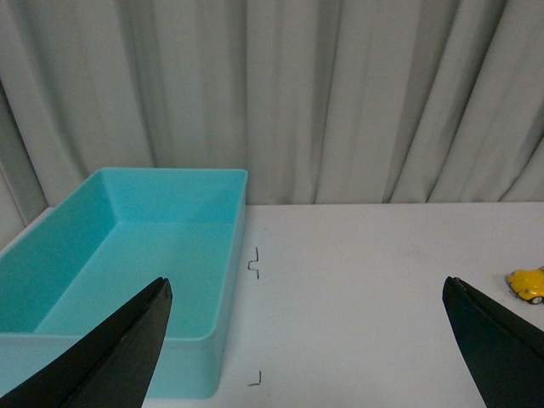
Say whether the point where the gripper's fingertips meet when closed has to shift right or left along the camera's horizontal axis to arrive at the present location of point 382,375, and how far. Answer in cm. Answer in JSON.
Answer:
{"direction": "right", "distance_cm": 10.7}

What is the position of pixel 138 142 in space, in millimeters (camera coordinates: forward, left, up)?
(498, 195, 98)

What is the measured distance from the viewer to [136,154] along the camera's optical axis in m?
0.508

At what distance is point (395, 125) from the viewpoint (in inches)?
19.60

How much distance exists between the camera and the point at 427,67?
47.7 cm

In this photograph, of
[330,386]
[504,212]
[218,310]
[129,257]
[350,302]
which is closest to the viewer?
[218,310]

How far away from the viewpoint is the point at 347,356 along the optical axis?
1.204ft

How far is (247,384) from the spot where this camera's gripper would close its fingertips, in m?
0.282

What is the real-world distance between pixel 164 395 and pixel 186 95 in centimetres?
36.1

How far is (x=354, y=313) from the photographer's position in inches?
16.42

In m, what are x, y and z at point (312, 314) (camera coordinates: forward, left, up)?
(0.413, -0.049, -0.129)

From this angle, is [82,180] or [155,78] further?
[82,180]

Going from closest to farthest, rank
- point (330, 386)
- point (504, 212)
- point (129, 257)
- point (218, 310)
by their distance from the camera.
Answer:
point (218, 310) → point (330, 386) → point (129, 257) → point (504, 212)

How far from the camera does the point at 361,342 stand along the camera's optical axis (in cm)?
38.2

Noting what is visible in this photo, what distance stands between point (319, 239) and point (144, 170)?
0.964 ft

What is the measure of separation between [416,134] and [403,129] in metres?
0.022

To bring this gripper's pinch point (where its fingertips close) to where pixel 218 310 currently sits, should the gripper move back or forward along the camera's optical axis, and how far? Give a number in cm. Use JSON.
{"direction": "forward", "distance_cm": 19.3}

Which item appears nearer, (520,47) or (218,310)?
(218,310)

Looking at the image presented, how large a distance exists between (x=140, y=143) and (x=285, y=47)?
9.72 inches

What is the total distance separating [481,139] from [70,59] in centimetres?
60.7

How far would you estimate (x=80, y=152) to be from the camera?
0.510 metres

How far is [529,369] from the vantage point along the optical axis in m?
0.071

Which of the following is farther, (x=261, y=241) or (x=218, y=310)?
(x=261, y=241)

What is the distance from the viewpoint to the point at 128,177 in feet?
1.699

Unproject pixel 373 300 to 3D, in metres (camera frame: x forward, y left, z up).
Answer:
(0.435, -0.131, -0.118)

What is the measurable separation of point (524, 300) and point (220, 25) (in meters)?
0.525

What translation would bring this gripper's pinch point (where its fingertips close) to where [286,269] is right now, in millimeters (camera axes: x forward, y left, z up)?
(379, -13, -65)
